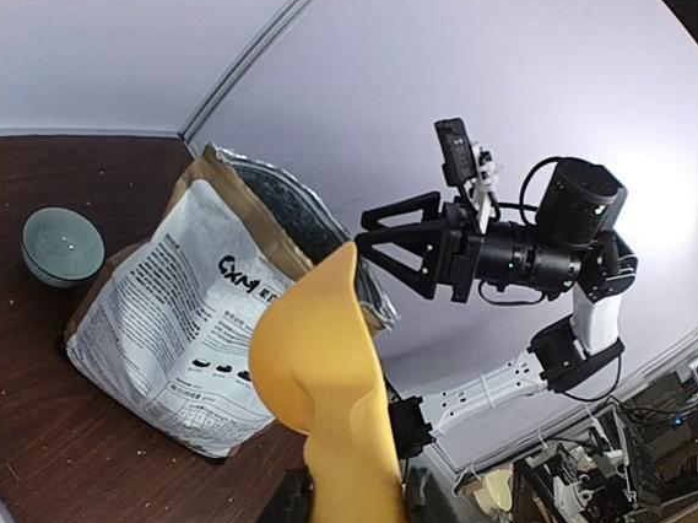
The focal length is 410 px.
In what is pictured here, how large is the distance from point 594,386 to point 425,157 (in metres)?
0.558

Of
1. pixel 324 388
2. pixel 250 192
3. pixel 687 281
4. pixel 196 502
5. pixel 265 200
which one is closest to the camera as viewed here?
pixel 324 388

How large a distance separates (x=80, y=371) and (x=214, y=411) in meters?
0.173

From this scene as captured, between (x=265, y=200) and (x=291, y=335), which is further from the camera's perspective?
(x=265, y=200)

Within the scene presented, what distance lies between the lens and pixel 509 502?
0.810m

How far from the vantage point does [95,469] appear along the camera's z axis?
1.108ft

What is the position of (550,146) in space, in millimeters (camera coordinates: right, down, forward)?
(359, -207, 661)

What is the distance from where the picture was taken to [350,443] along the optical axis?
94mm

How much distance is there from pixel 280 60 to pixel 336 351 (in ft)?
2.758

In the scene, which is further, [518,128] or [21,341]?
[518,128]

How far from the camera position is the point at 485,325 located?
0.781 metres

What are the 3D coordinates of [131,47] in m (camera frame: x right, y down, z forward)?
(-0.372, -0.369, 0.579)

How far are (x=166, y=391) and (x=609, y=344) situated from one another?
0.553 m

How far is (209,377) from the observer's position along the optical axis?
1.131 feet

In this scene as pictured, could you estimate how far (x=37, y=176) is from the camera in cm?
49.3

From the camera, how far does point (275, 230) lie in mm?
314

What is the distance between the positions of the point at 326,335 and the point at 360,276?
0.780ft

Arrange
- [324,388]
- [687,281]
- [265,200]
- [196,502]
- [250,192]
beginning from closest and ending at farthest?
[324,388]
[250,192]
[265,200]
[196,502]
[687,281]

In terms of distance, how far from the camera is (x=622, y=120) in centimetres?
60.1

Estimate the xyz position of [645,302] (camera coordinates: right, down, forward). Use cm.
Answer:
(55.9, 7.4, 63.8)

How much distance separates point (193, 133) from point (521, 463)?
1320 mm

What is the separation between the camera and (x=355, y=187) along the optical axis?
2.651 feet
